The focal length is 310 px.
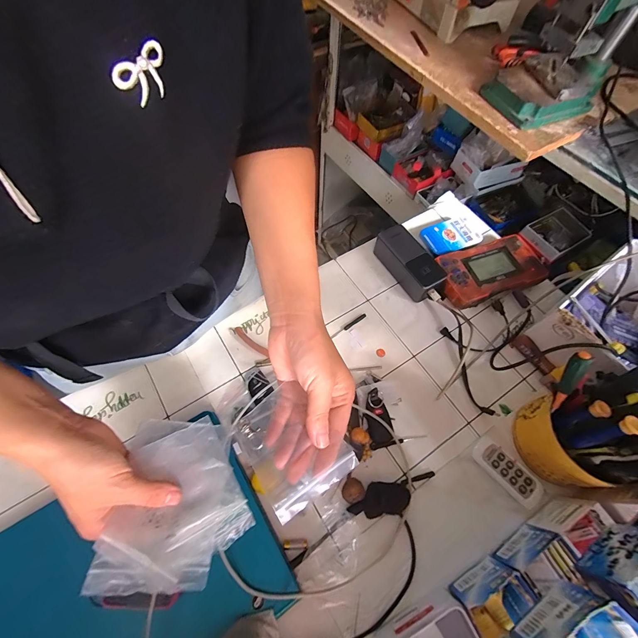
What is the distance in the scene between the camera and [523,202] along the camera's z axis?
2.733 ft

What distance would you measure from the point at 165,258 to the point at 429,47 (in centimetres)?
68.7

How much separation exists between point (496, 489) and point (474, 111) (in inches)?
22.51

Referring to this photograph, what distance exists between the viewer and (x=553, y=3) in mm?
606

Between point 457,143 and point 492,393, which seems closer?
point 492,393

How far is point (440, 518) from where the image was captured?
0.395 m

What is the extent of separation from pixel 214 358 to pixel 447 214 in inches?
20.32

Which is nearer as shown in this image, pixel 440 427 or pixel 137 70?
pixel 137 70

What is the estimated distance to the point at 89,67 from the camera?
0.139 metres

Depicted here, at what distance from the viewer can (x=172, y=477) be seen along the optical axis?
0.287 metres

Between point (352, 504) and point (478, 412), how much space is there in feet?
0.734

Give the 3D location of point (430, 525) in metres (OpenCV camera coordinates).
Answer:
(0.138, 0.257, 0.391)

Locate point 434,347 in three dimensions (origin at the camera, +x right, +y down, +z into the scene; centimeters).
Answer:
(18.7, 4.7, 50.8)

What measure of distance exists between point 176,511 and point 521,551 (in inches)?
14.57

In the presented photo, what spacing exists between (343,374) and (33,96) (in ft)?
0.801

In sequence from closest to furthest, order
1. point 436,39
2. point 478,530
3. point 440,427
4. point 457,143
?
point 478,530
point 440,427
point 436,39
point 457,143

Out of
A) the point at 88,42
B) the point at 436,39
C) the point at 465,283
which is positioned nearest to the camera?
the point at 88,42

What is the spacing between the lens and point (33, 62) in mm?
126

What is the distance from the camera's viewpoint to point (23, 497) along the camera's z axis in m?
0.416

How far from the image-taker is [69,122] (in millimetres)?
143

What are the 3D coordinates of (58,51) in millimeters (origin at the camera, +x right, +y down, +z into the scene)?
(-107, -110, 129)

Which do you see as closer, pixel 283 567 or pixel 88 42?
pixel 88 42

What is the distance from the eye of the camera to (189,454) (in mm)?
302
